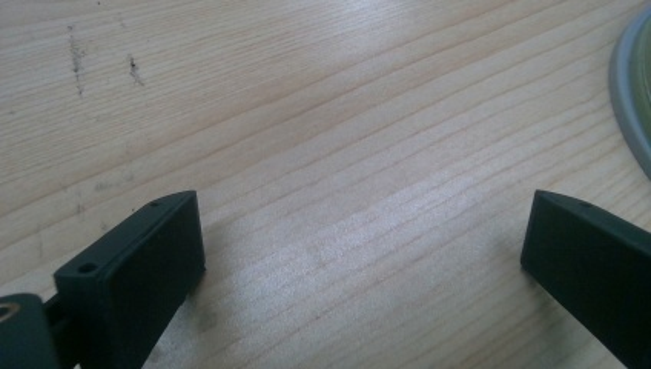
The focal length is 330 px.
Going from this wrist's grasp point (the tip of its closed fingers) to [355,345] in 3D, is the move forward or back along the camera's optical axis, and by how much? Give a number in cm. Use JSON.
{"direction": "back", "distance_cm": 2.4}

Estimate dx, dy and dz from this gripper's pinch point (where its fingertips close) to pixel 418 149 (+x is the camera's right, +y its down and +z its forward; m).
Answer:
(0.022, -0.019, 0.002)

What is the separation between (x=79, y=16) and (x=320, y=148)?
5.04 inches

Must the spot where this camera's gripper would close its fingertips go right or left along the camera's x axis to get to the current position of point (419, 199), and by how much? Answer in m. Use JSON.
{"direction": "right", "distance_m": 0.021}

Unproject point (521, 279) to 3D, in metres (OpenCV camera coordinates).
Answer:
(0.057, 0.027, 0.096)

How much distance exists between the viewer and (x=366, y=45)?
137 millimetres

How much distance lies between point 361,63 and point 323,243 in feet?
0.24

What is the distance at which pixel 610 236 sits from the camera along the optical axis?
0.06m

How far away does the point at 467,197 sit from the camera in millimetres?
108

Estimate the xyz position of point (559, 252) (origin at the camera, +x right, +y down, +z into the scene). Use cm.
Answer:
(5.3, 1.5, 7.5)

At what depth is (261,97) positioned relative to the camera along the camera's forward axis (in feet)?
0.41

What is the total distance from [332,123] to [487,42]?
0.08 meters

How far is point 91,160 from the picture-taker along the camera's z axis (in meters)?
0.12

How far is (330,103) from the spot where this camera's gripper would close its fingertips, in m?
0.04

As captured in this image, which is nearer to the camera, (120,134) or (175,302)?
(175,302)

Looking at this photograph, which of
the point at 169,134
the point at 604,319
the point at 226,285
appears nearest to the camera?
the point at 604,319

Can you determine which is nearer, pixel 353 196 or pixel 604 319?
pixel 604 319

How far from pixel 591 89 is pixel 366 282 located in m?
0.11

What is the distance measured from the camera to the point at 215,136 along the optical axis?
4.66 inches

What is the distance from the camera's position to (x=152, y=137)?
118 millimetres

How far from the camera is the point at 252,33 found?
14.1cm

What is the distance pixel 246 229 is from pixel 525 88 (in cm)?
11.6

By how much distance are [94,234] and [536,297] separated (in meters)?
0.13

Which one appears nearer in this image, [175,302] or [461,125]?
[175,302]

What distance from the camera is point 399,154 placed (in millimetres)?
115

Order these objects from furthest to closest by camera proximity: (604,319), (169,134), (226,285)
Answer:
(169,134)
(226,285)
(604,319)

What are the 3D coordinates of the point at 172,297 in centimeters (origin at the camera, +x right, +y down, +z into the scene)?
(-3.4, 2.5, 7.4)
